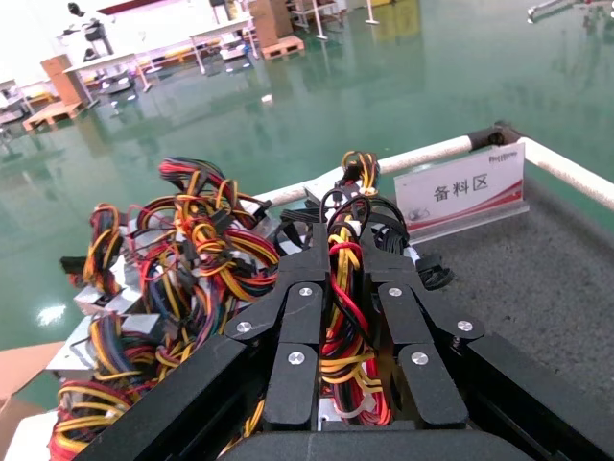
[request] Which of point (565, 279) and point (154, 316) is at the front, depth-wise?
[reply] point (154, 316)
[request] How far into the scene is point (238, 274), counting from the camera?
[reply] 13.3 inches
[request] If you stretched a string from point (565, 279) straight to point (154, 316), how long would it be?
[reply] 19.0 inches
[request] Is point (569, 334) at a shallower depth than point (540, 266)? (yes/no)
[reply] yes
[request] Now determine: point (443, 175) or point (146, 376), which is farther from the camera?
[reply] point (443, 175)
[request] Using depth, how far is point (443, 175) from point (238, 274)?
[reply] 15.5 inches
